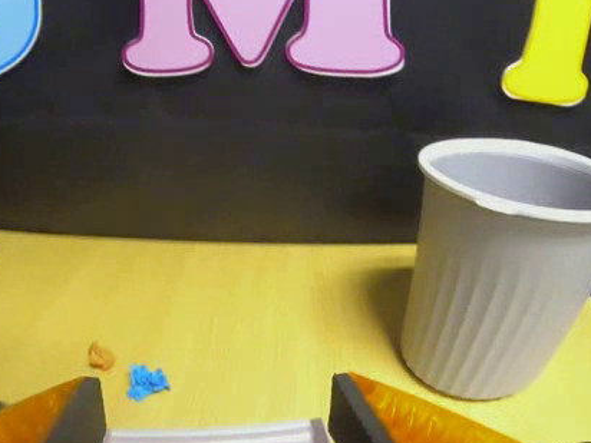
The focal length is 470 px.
Give me the depth of the ribbed white garbage bin near column 507, row 270. about 347 mm
Compute the depth of the surface at column 380, row 207 in camera coordinates. about 696 mm
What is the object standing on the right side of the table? A grey ribbed bin
Work out how far the ribbed white garbage bin near column 507, row 270 is from the surface at column 534, row 184. about 175 mm
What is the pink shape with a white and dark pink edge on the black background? A letter M
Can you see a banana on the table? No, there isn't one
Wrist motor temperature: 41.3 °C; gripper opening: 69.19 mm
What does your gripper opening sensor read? Your gripper opening reads 69.19 mm.
